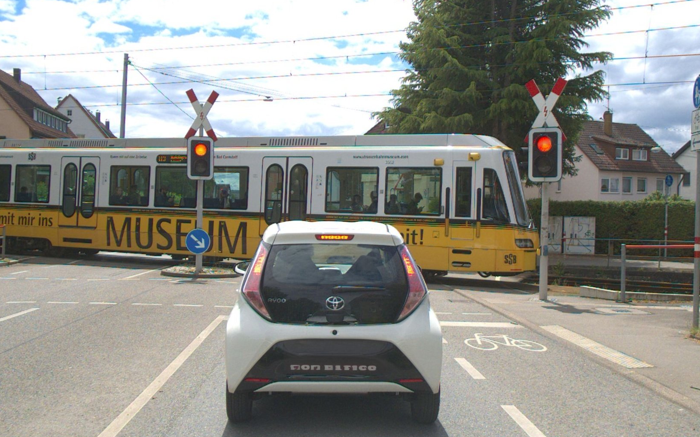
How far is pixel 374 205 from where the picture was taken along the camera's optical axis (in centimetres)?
1825

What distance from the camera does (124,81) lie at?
1558 inches

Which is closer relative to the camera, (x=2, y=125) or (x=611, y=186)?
(x=2, y=125)

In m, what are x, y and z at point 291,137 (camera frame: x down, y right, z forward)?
(-2.17, -1.64, 19.37)

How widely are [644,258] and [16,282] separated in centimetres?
2046

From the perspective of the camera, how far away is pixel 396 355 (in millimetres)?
4881

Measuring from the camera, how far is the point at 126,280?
1546cm

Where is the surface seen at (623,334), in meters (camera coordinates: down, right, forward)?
(1.48, 3.66, 9.37)

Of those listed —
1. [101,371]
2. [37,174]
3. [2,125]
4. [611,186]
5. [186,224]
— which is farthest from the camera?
[611,186]

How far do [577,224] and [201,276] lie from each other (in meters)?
15.7

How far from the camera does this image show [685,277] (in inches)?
870

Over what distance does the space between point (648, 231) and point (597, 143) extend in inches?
1469

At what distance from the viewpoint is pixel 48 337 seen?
27.7ft

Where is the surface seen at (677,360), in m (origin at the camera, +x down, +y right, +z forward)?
(1.48, 3.58, 7.70)

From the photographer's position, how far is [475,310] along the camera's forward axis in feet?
39.9

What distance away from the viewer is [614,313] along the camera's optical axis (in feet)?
38.6

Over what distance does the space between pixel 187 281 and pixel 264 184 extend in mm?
5540

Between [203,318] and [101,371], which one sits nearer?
[101,371]

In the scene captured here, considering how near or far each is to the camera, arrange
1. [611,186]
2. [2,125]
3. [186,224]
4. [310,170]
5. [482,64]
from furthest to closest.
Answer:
[611,186] > [2,125] > [482,64] > [186,224] > [310,170]

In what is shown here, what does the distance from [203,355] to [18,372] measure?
183cm

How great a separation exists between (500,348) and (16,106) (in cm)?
5437

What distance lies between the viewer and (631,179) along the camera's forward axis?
198 ft

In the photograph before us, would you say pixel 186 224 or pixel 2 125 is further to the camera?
pixel 2 125
